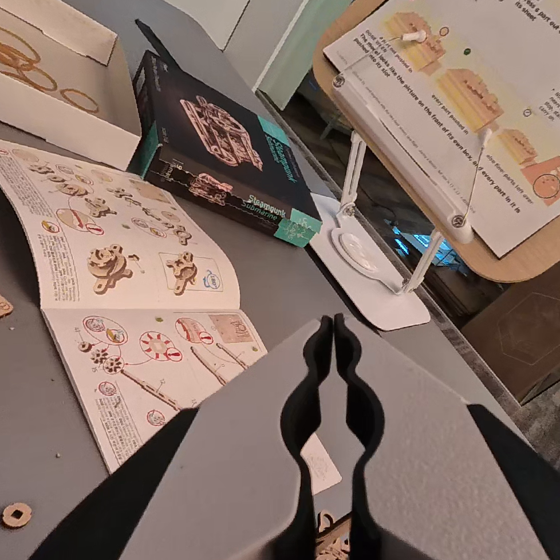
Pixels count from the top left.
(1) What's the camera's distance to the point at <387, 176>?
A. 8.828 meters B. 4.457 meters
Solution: B
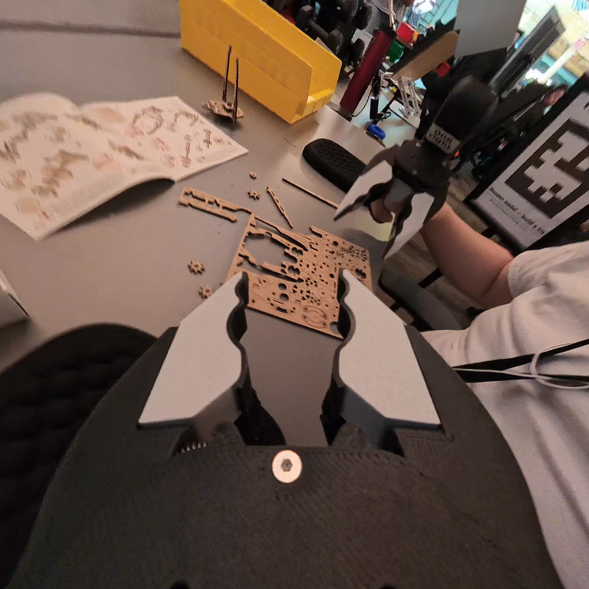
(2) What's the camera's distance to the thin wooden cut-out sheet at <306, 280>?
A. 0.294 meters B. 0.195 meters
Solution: A
